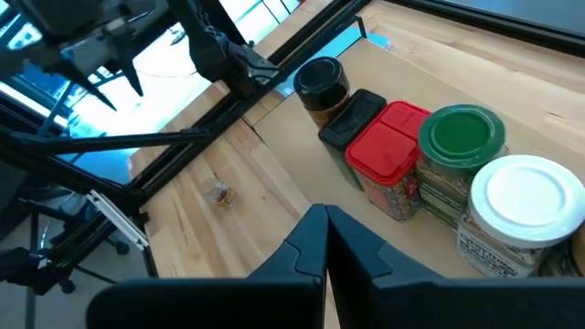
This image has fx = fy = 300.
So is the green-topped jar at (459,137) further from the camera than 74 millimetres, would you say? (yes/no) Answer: yes
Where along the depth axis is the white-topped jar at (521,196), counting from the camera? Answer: around 143 millimetres
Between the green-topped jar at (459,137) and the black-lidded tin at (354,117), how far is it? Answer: around 89 millimetres
